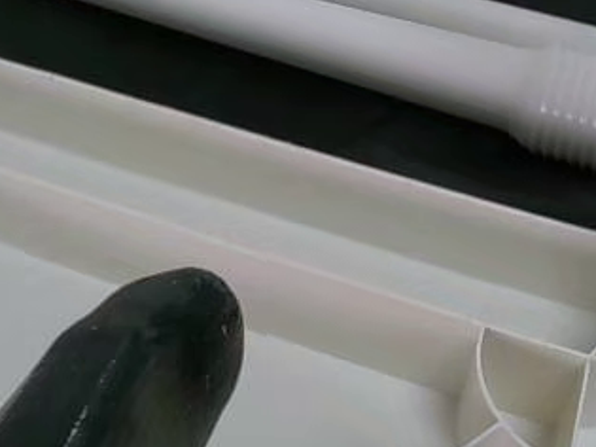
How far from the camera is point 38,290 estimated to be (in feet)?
0.86

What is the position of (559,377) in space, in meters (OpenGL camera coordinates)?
(0.075, -0.045, -0.215)

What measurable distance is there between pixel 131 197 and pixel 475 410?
0.15m

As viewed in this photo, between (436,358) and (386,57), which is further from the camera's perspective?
(386,57)

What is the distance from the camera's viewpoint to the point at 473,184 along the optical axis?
12.07 inches

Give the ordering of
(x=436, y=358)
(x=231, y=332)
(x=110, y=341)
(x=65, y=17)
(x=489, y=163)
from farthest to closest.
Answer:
1. (x=65, y=17)
2. (x=489, y=163)
3. (x=436, y=358)
4. (x=231, y=332)
5. (x=110, y=341)

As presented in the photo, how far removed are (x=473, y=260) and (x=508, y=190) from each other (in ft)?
0.17

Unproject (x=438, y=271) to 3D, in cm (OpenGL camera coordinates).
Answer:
(5.0, -1.7, -26.8)

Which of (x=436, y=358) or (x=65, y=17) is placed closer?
(x=436, y=358)

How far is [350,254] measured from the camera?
27.3 cm

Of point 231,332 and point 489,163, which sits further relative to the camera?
point 489,163

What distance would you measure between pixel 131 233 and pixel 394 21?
6.56 inches

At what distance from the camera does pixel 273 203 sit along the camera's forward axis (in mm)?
283

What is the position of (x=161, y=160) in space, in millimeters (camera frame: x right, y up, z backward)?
(-50, 24, -293)

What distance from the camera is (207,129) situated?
28.5cm

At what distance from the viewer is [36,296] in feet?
0.85

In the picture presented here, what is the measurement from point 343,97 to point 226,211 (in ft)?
0.33

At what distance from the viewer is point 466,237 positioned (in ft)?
0.87

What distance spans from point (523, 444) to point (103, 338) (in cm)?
14.6

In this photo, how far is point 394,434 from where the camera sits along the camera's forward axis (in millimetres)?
215

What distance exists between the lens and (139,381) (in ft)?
0.24

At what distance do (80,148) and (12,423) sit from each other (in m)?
0.24

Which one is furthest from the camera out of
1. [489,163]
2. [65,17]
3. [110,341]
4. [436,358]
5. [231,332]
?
[65,17]
